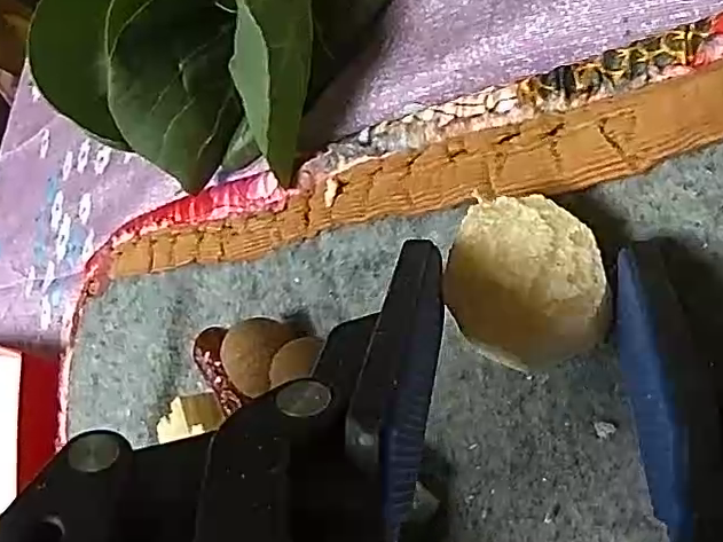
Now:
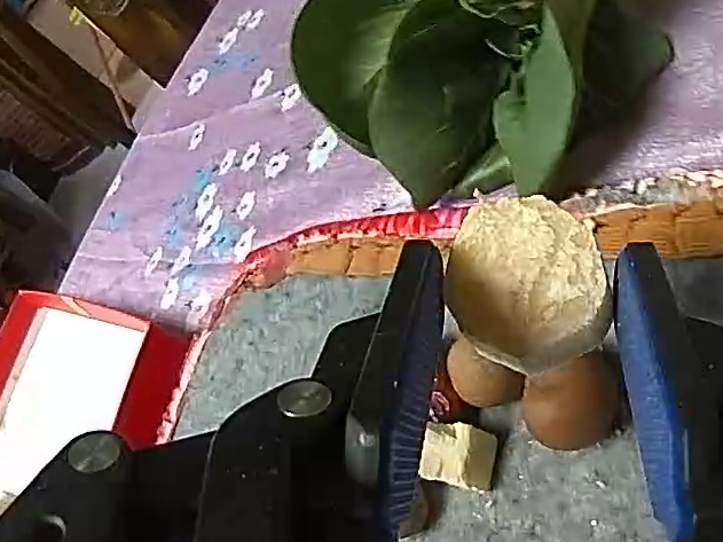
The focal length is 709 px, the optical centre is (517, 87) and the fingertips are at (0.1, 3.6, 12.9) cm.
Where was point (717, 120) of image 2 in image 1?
[445, 42]
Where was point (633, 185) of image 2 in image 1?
[367, 133]
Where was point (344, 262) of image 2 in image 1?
[148, 260]
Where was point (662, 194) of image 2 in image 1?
[394, 140]
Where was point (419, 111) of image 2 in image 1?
[160, 93]
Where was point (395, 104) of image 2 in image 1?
[133, 92]
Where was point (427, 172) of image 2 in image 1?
[184, 154]
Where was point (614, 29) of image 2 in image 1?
out of view
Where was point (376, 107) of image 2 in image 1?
[112, 100]
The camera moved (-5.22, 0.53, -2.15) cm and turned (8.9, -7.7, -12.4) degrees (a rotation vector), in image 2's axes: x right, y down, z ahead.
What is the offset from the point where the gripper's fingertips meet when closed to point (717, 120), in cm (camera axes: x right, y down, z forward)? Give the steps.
In image 1: (445, 42)
Lens distortion: small
With the camera's turn undone = (445, 42) rotated by (-8.9, 7.7, 12.4) degrees = (539, 148)
Shift in x = 539 - 717 = -178 px
Pixels from centre = 539 - 517 = 22 px
Depth = (focal length * move right - pixels from centre * move ahead) / shift = (709 * (-5.22) - 22 * (-2.15)) / (-178) = (-3700.98 - (-47.3)) / (-178) = -3653.68 / (-178) = 20.5 cm
Right of the camera: about 6.0 cm
Down from the camera: about 1.0 cm
From the fingertips = (right, down, depth) - fingertips = (6.0, 1.0, 20.5) - (0.1, 3.6, 12.9) = (5.9, -2.6, 7.6) cm
Between the fingers? no
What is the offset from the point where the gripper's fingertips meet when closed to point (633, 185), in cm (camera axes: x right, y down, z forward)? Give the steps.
In image 1: (367, 133)
Lens distortion: small
With the camera's turn undone = (367, 133) rotated by (-8.9, 7.7, 12.4) degrees = (444, 219)
Shift in x = 444 - 633 = -189 px
Pixels from centre = 444 - 517 = -73 px
Depth = (focal length * move right - pixels from centre * move ahead) / shift = (709 * (-5.22) - (-73) * (-2.15)) / (-189) = (-3700.98 - 156.95) / (-189) = -3857.93 / (-189) = 20.4 cm
Right of the camera = (x - centre x) * depth / focal length = (633 - 517) * 20.4 / 709 = 3.3 cm
Down from the camera = (y - centre y) * depth / focal length = (185 - 87) * 20.4 / 709 = 2.8 cm
From the fingertips = (right, down, depth) - fingertips = (3.3, 2.8, 20.4) - (0.1, 3.6, 12.9) = (3.2, -0.8, 7.5) cm
Between the fingers? no
